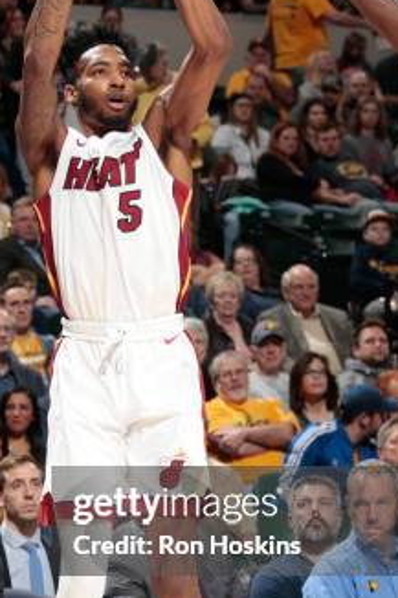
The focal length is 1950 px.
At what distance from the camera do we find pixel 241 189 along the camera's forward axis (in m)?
14.6

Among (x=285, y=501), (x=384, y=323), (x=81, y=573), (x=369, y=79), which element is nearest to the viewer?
(x=81, y=573)

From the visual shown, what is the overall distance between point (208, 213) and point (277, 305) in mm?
2162

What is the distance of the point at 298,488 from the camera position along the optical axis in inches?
303

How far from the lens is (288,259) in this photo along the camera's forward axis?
14528 mm

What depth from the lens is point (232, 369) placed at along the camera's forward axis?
10271mm

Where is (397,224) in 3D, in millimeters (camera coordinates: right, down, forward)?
(1530, -574, 15170)

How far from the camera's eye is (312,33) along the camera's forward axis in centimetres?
1784

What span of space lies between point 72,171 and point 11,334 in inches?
177

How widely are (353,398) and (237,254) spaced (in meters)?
2.98

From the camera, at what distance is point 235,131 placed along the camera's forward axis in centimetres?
1530

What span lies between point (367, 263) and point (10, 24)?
392 cm

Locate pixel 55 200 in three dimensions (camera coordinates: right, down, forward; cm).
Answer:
(-45, -31, 608)

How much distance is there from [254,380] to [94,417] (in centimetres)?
525

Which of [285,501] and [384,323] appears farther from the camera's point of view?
[384,323]

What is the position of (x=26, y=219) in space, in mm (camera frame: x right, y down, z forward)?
(-1126, -521, 12748)

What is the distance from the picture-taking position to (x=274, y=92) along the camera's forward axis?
16.3 metres

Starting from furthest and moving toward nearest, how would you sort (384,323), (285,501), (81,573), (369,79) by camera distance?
1. (369,79)
2. (384,323)
3. (285,501)
4. (81,573)

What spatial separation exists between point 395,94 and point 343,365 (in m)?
6.24

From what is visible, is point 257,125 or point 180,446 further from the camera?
point 257,125

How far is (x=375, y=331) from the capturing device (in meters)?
12.2

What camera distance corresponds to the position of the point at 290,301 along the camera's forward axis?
40.5ft

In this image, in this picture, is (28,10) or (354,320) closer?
(354,320)
